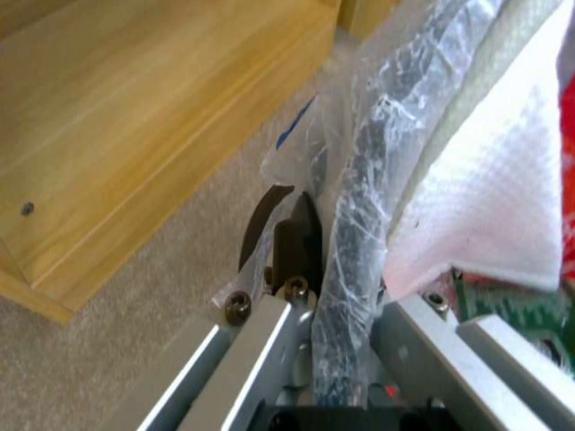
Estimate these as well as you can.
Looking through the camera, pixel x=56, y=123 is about 37 centimeters away.
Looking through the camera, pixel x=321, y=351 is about 9 centimeters away.
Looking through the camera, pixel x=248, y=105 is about 45 centimeters away.
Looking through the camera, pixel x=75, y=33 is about 42 centimeters away.
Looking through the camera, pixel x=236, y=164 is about 48 centimeters away.
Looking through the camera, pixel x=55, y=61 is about 40 centimeters away.
